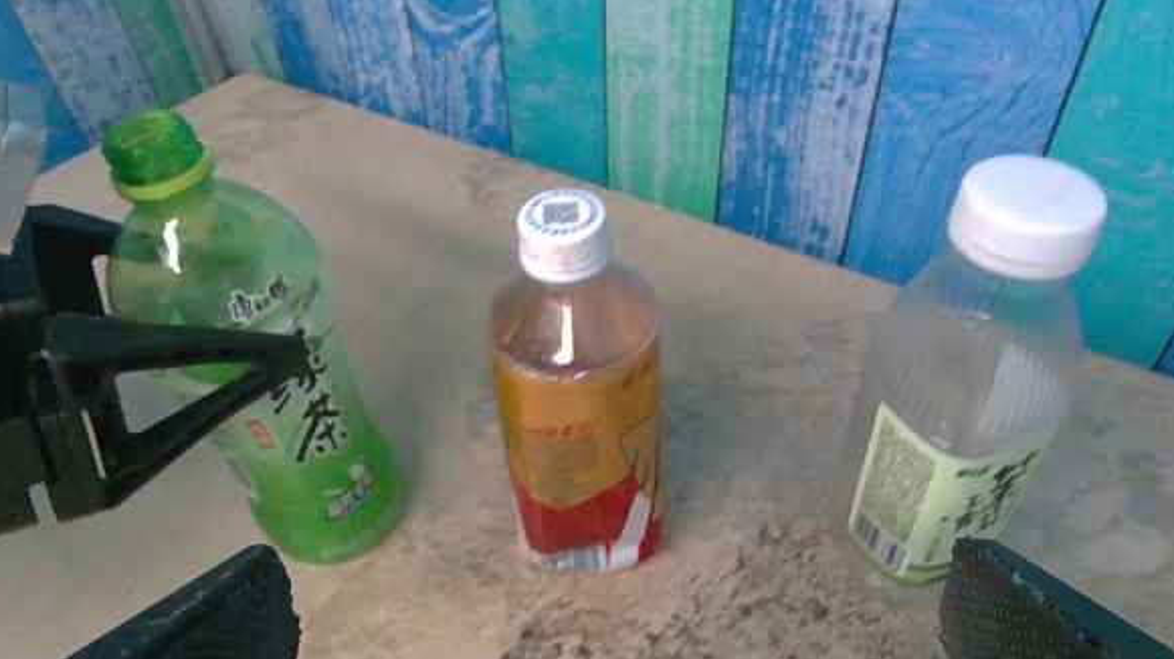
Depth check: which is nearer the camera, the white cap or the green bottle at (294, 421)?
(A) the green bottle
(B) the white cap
B
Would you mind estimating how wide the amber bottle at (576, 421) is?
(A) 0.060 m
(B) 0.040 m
A
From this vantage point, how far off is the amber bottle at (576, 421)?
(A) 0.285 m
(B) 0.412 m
A
